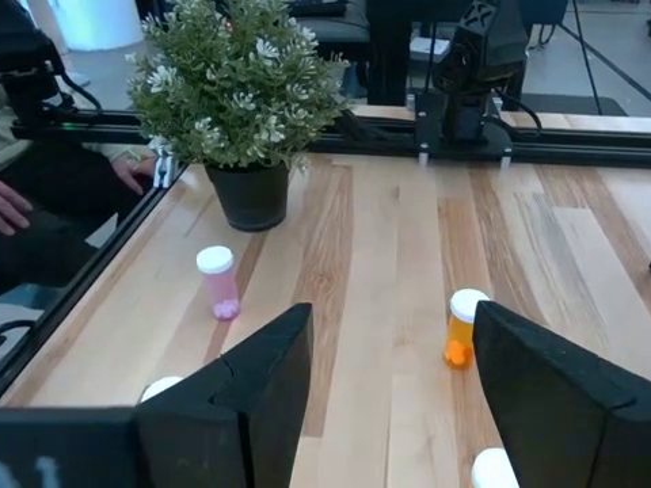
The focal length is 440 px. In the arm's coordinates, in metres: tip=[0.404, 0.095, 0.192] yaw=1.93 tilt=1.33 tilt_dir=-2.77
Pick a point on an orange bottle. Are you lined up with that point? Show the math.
Orange bottle: pixel (467, 297)
Going straight down, the gripper lands: below the picture
Error right in the picture ≈ 0.062 m
Error up in the picture ≈ 0.152 m
Picture right, in the arm's axes = (cos(yaw), sin(yaw)) = (cos(1.93), sin(1.93)) = (-0.352, 0.936)
Picture up, in the arm's axes = (-sin(yaw), cos(yaw)) = (-0.936, -0.352)
Move = error right · picture right + error up · picture up = 0.062 · (-0.352, 0.936) + 0.152 · (-0.936, -0.352) = (-0.164, 0.005) m
Target = tip + move = (0.404, 0.095) + (-0.164, 0.005) = (0.240, 0.100) m
Distance to move = √((-0.164)² + 0.005²) = 0.164 m
Lined up (within 0.02 m)? 0.164 ≥ 0.02, so no
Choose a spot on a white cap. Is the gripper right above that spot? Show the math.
White cap: pixel (214, 258)
Going straight down, the gripper lands: below the picture
Error right in the picture ≈ -0.122 m
Error up in the picture ≈ 0.193 m
Picture right, in the arm's axes = (cos(yaw), sin(yaw)) = (cos(1.93), sin(1.93)) = (-0.352, 0.936)
Picture up, in the arm's axes = (-sin(yaw), cos(yaw)) = (-0.936, -0.352)
Move = error right · picture right + error up · picture up = -0.122 · (-0.352, 0.936) + 0.193 · (-0.936, -0.352) = (-0.138, -0.182) m
Target = tip + move = (0.404, 0.095) + (-0.138, -0.182) = (0.266, -0.087) m
Distance to move = √((-0.138)² + (-0.182)²) = 0.228 m
Lined up (within 0.02 m)? 0.228 ≥ 0.02, so no
